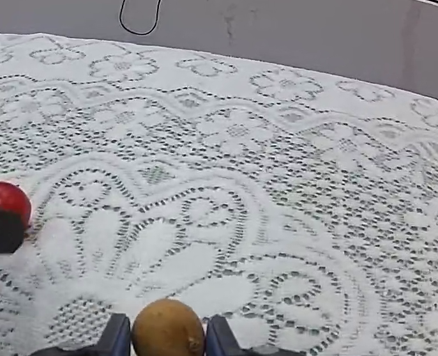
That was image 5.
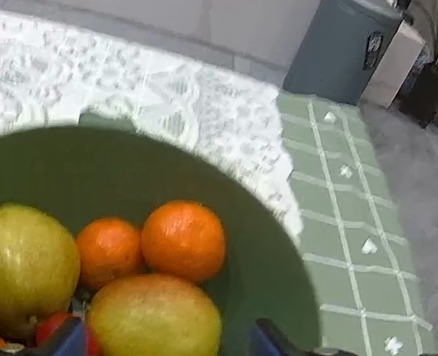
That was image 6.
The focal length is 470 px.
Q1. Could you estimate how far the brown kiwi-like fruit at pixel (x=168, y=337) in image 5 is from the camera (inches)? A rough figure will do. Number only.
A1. 5

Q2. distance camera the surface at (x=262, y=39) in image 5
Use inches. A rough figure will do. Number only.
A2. 57

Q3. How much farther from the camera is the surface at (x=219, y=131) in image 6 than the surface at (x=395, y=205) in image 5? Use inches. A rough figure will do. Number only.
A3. 7

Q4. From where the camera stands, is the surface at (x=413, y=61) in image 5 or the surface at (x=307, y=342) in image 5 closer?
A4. surface at (x=307, y=342) in image 5

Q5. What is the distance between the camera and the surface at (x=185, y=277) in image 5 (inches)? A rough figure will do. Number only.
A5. 9

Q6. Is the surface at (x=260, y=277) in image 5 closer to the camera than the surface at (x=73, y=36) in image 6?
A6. yes

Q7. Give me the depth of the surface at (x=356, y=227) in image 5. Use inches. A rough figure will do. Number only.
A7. 10

